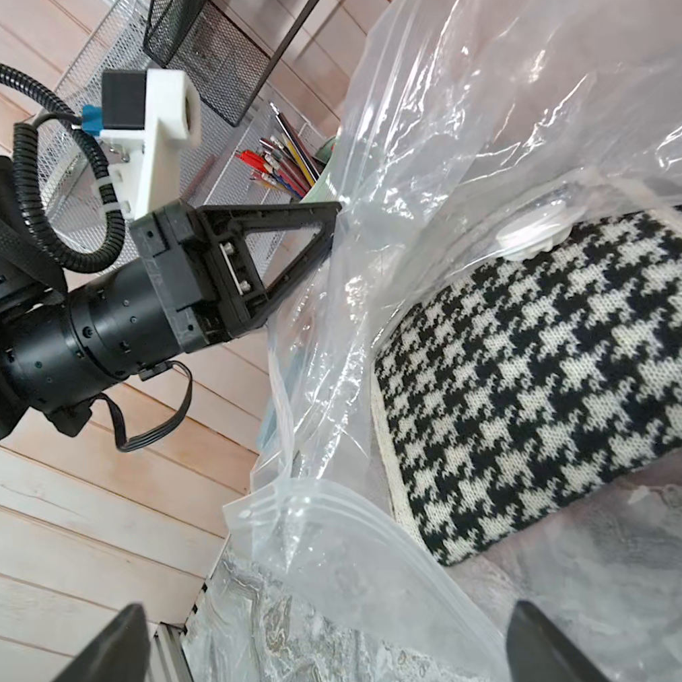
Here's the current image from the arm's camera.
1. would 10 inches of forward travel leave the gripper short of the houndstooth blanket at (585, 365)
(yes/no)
No.
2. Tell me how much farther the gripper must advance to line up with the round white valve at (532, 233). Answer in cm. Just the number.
21
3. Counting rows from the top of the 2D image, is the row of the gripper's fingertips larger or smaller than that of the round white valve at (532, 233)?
Larger.
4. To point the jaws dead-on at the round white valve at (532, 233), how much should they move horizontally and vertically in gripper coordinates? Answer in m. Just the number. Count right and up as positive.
(+0.11, +0.04)
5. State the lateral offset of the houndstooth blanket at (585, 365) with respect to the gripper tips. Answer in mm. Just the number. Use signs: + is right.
+122
